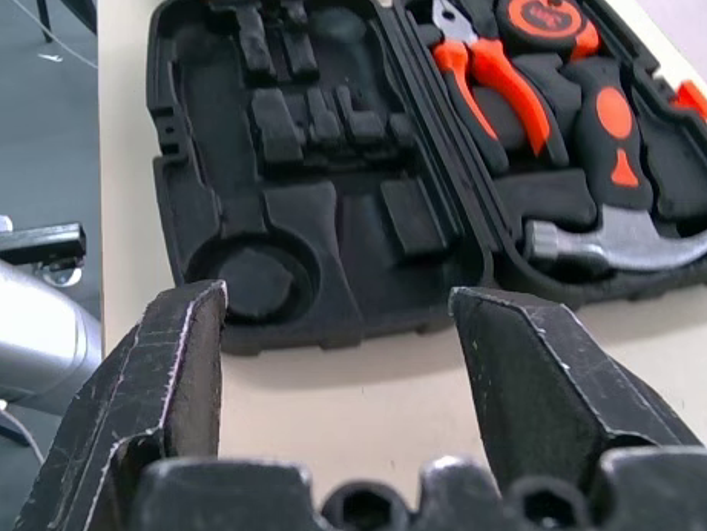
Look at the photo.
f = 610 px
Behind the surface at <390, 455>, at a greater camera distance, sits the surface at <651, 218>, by 62 mm.
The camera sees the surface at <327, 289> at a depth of 262 mm.
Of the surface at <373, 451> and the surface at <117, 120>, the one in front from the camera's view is the surface at <373, 451>.
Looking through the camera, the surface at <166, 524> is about 59 mm away.
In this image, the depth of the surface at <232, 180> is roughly 308 mm.
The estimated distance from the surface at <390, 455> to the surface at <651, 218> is 174 mm.
